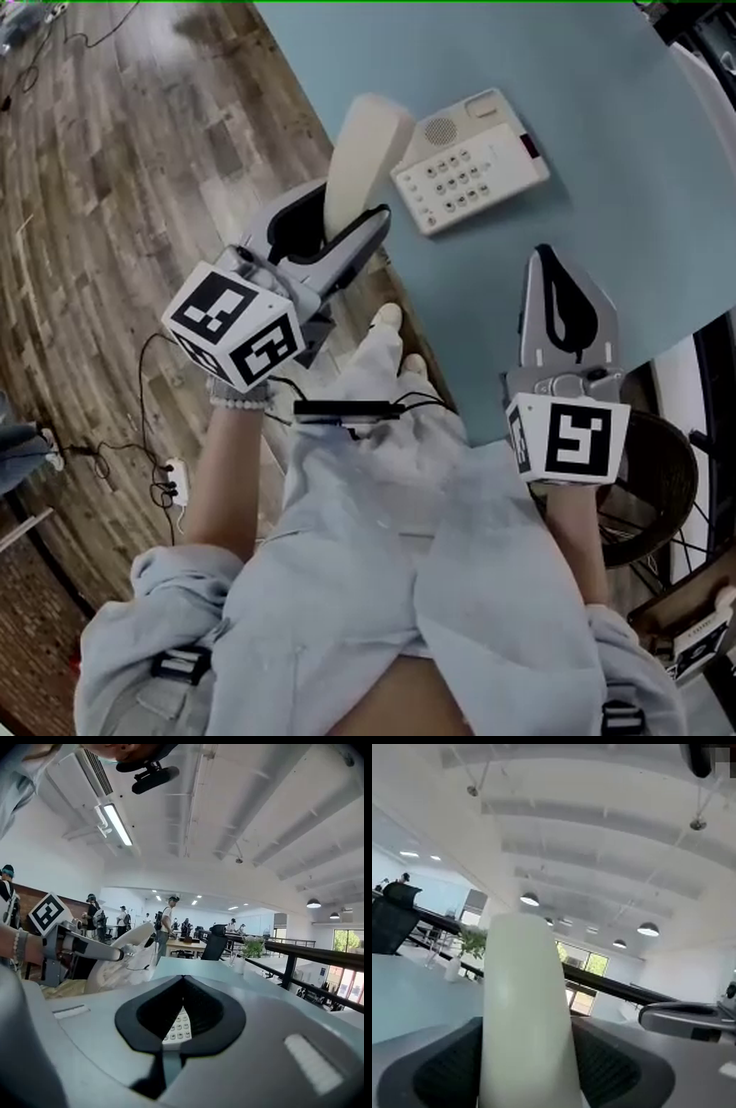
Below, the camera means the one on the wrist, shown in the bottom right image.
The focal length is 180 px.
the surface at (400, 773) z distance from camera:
1.67 meters
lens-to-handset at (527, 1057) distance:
0.09 meters
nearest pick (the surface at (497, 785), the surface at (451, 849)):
The surface at (497, 785)
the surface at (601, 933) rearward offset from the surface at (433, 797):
4.03 meters
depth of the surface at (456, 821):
3.11 meters
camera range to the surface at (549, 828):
3.75 meters
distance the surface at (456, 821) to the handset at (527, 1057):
4.23 meters
